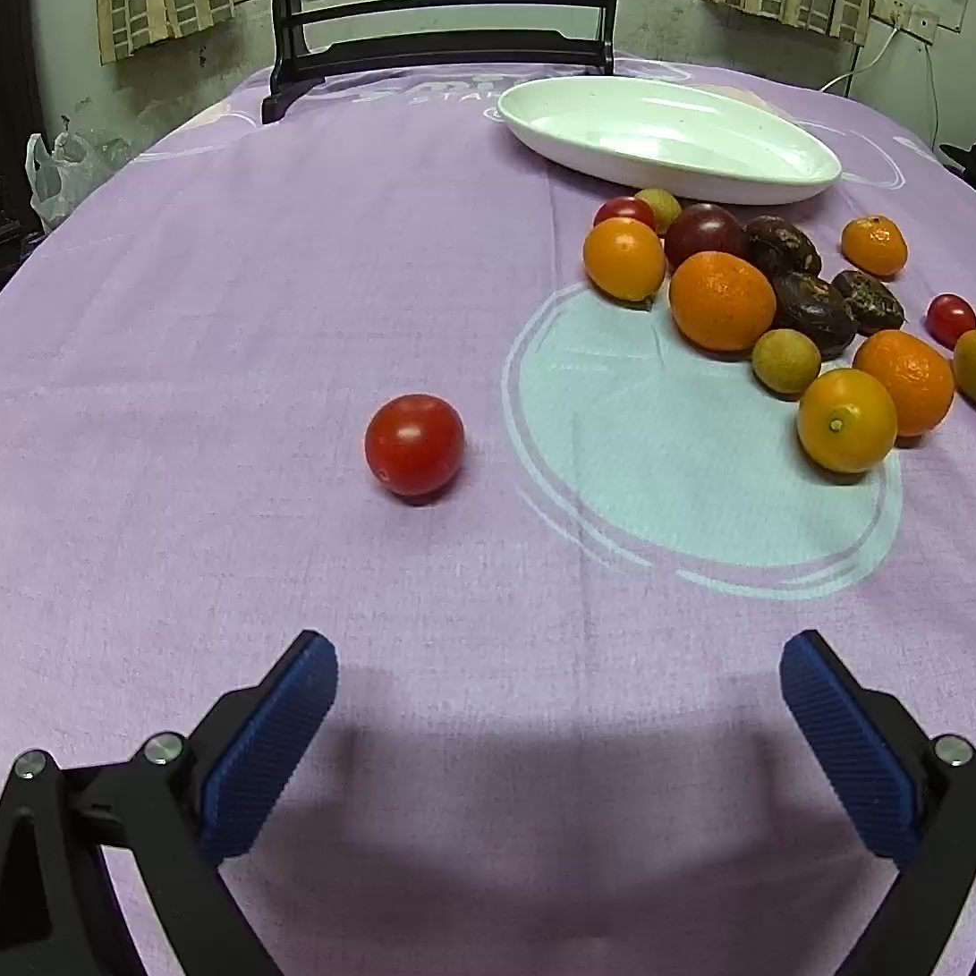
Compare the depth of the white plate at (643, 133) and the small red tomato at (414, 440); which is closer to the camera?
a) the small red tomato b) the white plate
a) the small red tomato
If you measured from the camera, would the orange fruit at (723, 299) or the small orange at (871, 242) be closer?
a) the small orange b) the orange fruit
b) the orange fruit
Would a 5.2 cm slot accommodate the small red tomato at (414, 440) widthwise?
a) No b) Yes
b) Yes
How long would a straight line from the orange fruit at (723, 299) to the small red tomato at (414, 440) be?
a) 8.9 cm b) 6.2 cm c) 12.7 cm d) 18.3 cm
c) 12.7 cm
